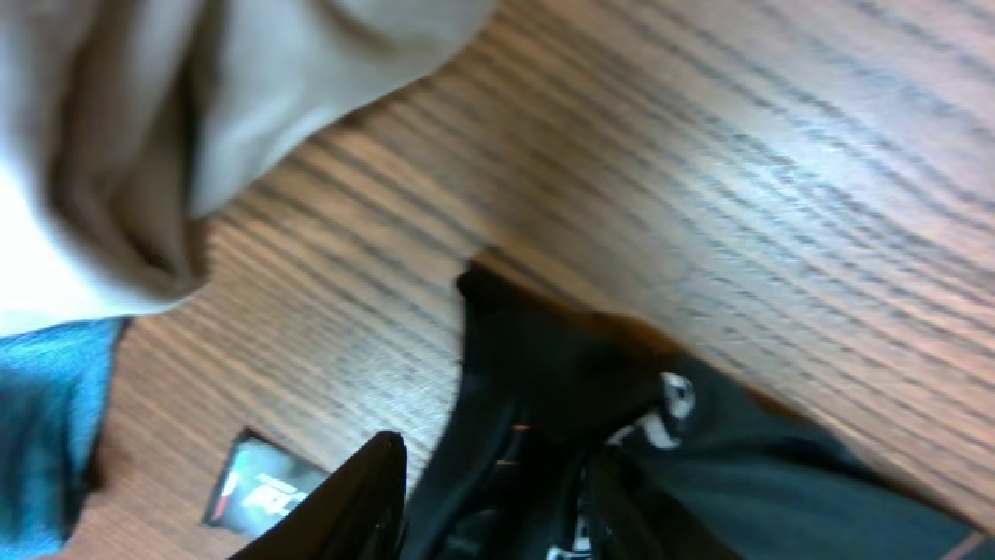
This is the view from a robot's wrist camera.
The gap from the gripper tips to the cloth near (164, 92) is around 0.077m.
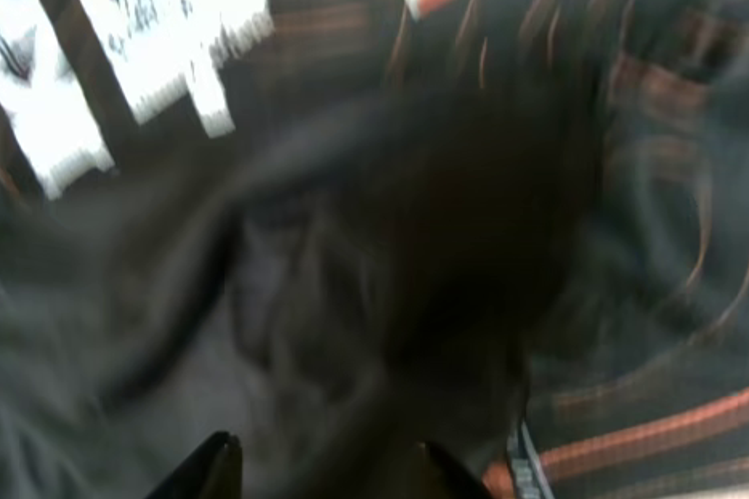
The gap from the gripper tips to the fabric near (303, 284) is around 0.057m.
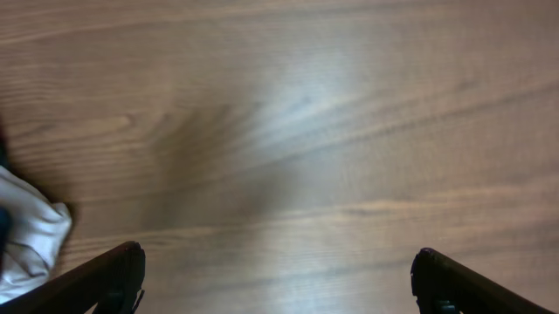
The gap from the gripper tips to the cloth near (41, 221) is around 0.261m.
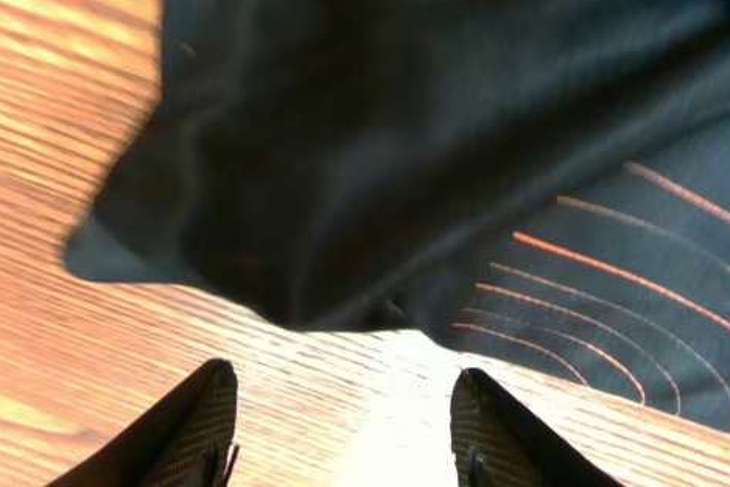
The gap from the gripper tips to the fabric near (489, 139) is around 0.059m.
